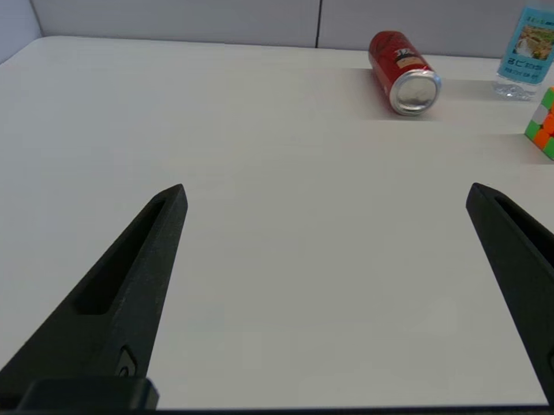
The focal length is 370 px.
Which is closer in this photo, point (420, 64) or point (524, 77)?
point (420, 64)

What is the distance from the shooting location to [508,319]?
225 mm

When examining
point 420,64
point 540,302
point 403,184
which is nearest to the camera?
point 540,302

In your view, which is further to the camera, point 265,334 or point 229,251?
point 229,251

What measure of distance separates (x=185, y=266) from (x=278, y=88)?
0.29 meters

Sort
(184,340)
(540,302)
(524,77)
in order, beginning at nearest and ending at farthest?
(540,302), (184,340), (524,77)

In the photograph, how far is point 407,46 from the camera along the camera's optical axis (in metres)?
0.44

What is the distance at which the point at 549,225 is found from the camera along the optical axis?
293 millimetres

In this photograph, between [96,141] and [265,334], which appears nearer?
[265,334]

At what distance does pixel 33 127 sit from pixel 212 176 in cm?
19.2

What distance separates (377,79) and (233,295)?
390mm

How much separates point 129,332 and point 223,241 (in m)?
0.19

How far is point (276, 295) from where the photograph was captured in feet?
0.77

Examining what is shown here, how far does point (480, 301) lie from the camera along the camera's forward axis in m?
0.23

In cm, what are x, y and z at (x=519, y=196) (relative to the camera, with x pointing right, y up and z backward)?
(22.0, 1.0, -32.2)

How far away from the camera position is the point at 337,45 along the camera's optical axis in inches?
23.14

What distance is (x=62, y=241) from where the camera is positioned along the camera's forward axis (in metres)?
0.27

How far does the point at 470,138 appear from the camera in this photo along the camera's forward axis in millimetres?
396

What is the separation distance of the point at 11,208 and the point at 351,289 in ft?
0.83

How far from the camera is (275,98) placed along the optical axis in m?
0.44

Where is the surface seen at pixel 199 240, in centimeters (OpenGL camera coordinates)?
(-5.5, -2.3, -27.0)

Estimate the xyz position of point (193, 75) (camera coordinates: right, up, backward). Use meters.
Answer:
(-0.105, 0.167, -0.482)

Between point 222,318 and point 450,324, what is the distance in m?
0.14
